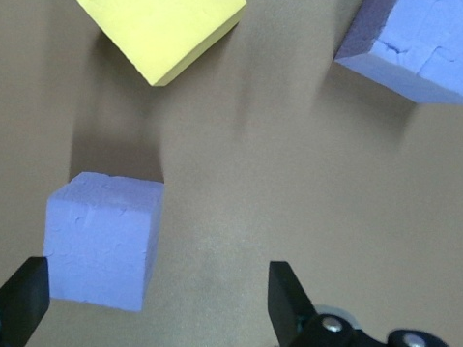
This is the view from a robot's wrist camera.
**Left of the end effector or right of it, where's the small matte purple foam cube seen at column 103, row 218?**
left

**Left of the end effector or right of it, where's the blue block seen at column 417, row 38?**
right

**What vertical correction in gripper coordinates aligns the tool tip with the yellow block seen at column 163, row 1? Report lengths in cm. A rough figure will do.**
up by 13 cm

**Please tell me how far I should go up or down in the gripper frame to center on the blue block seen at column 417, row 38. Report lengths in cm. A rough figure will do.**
up by 11 cm

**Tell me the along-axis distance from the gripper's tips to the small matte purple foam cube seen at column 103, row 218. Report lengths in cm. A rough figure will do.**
around 4 cm

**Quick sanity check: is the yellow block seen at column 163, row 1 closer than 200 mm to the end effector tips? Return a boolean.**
true

